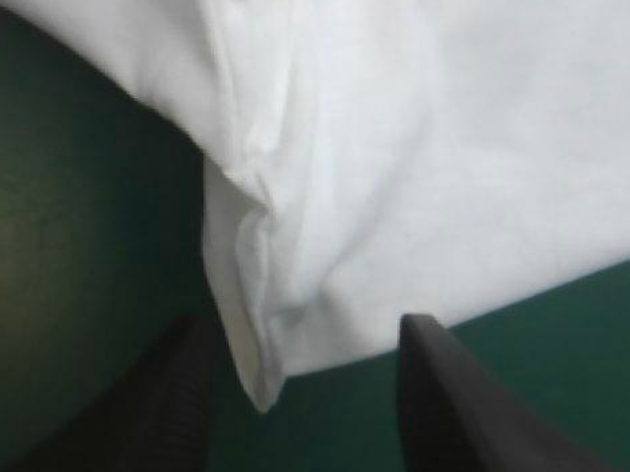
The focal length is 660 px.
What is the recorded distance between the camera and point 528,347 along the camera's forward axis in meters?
0.181

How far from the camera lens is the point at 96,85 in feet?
0.499

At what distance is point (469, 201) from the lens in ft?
0.546

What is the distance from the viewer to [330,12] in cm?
14.3

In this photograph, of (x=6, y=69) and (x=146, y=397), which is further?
(x=6, y=69)

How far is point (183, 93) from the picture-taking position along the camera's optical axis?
0.411 ft

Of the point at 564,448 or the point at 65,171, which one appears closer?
the point at 564,448

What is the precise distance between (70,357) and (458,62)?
120 millimetres

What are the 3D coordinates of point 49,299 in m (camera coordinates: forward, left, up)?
(0.165, 0.065, -0.015)

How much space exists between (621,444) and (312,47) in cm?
13.9

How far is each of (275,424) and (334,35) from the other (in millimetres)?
102

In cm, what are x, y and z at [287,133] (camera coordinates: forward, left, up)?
(13.0, 0.5, 2.0)

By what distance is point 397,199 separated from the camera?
0.162 meters

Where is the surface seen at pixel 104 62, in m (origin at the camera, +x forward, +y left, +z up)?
(0.131, 0.042, 0.035)

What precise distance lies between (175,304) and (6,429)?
5.3 centimetres

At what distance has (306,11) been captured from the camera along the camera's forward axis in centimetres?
13.8

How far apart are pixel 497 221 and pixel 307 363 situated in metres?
0.060

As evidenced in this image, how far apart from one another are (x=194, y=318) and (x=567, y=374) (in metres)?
0.115

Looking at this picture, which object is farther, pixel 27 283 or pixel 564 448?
pixel 27 283

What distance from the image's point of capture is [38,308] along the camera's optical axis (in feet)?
0.542

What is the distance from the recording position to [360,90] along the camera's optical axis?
14.9 cm
